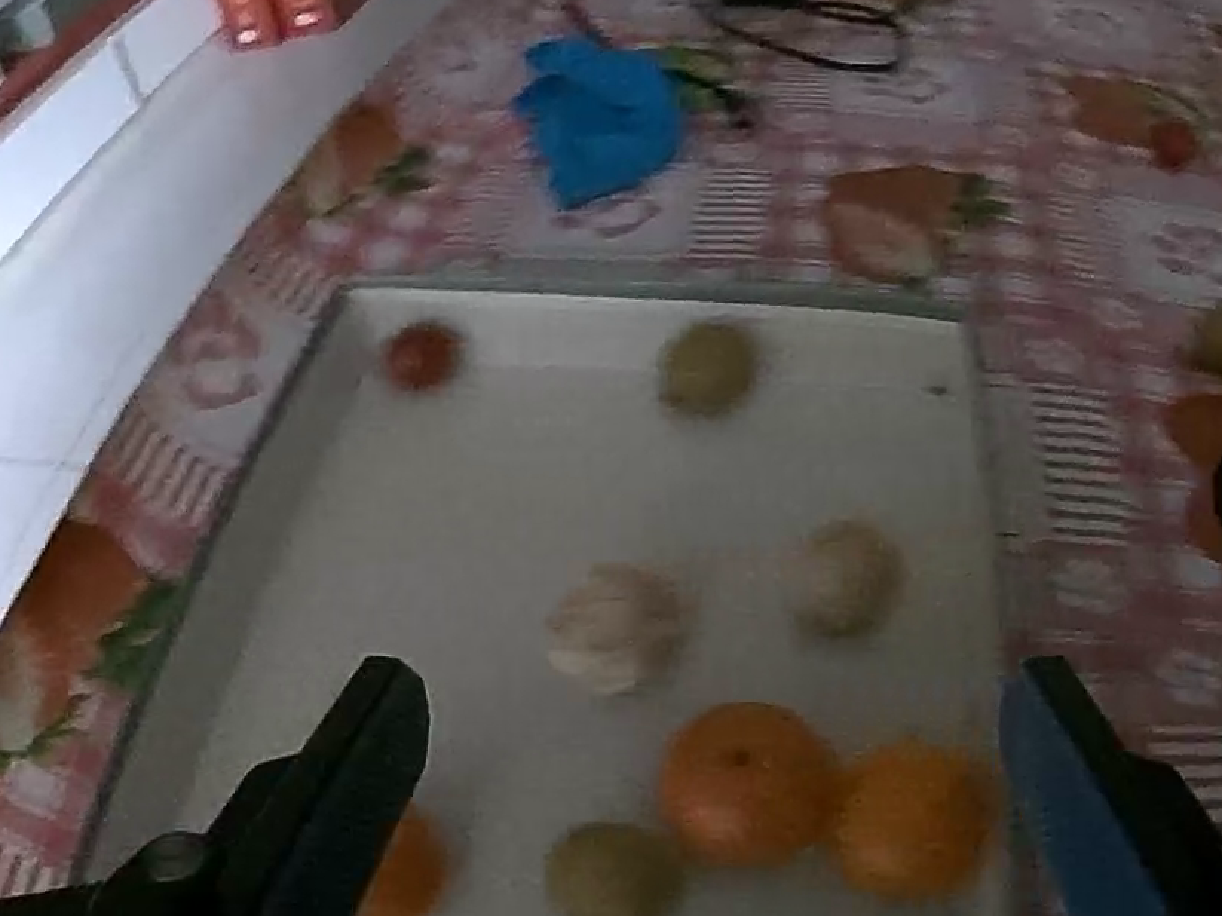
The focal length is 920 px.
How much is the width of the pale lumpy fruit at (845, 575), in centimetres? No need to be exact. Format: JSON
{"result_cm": 3}
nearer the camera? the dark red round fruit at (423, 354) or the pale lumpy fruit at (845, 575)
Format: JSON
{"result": "pale lumpy fruit"}
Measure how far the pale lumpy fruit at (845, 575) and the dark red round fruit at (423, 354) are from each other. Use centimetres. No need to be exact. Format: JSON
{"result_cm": 16}
